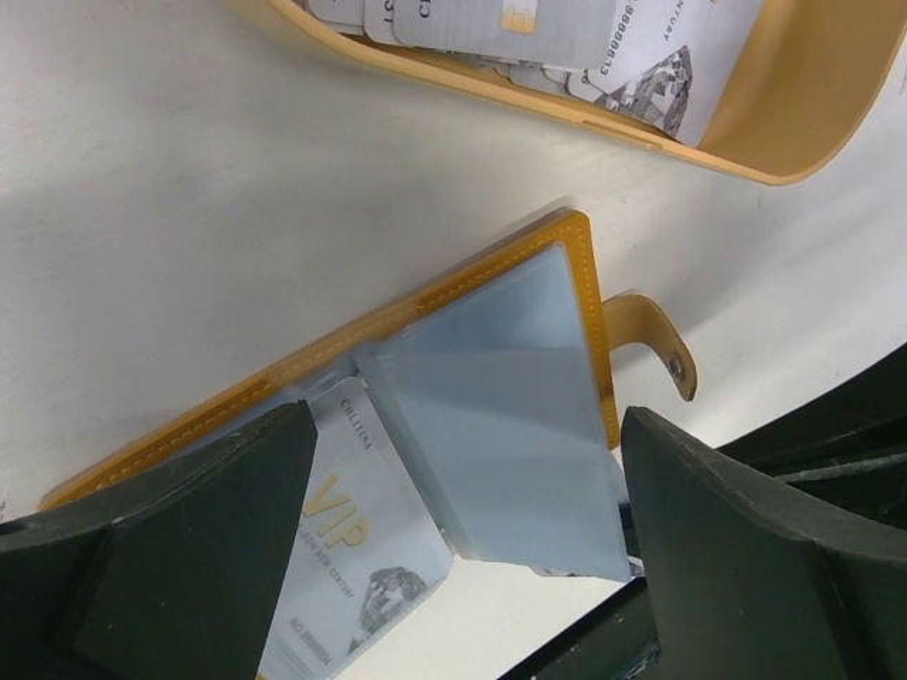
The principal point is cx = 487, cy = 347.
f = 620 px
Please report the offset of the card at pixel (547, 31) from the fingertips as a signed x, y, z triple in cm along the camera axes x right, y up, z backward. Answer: 1.8, 8.4, 1.8
